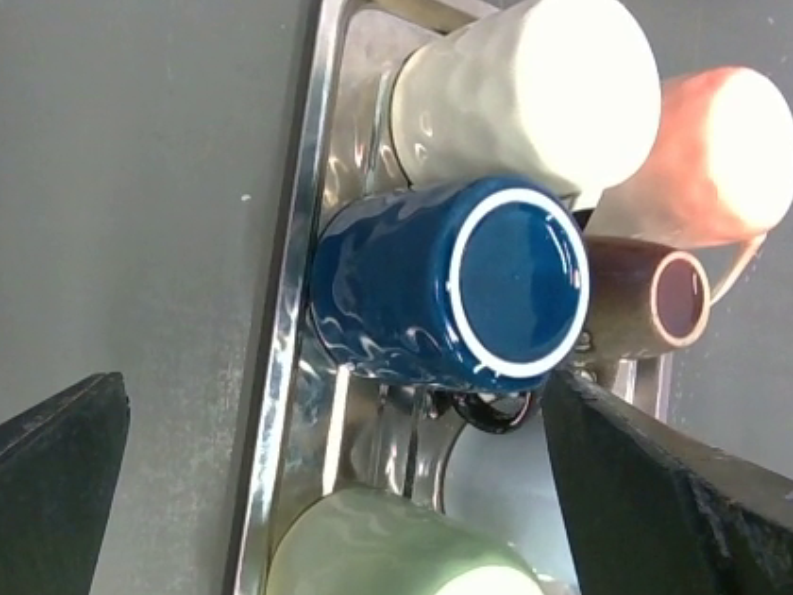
Is the measured width of the dimpled navy mug near (450, 286) above 2 inches? Write 1 for yes and 0 for no.
1

The small brown mug near (650, 289) stays where it is. Does the cream mug near (540, 91) need to move up or down in the image to get there?
down

Toward the dimpled navy mug near (450, 286): must the small brown mug near (650, 289) shift left or right in the frame?
left

in the photo, does the cream mug near (540, 91) have to go down or up to get to the dimpled navy mug near (450, 286)?
down

Does the cream mug near (540, 91) need moving right or left to be centred horizontally in the frame?
left

